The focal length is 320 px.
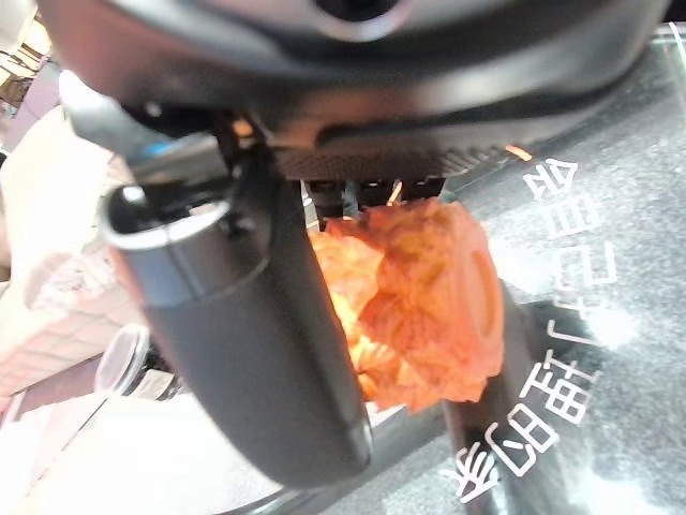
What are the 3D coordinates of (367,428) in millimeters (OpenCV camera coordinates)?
(8, 47, 95)

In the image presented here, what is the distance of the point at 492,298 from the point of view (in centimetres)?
12.3

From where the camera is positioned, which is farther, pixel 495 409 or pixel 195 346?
pixel 495 409

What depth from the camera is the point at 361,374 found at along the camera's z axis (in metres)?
0.11

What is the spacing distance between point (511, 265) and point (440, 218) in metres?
0.09

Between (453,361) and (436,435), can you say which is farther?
(436,435)

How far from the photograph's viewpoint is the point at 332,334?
0.248 ft

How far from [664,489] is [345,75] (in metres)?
0.17

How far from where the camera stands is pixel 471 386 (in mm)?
118

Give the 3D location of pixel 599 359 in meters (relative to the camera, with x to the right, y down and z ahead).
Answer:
(0.109, 0.038, 0.135)

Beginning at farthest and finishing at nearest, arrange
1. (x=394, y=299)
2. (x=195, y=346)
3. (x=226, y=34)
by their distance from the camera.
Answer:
(x=394, y=299), (x=195, y=346), (x=226, y=34)

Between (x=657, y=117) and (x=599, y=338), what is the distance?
11.8 cm

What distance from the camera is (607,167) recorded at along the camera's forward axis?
16.4cm

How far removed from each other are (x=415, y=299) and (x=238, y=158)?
0.243 feet

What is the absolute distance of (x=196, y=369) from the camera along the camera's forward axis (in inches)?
2.52

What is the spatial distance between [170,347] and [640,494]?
16.2 cm

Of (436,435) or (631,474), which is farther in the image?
(436,435)

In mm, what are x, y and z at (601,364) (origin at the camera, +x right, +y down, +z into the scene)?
(109, 40, 134)

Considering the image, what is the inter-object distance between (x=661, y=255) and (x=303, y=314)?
0.525ft

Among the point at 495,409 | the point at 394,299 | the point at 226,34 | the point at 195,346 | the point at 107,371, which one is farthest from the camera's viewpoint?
the point at 107,371

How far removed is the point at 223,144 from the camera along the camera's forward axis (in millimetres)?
51

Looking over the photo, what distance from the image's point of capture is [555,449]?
0.13 metres

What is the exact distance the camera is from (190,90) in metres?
0.05
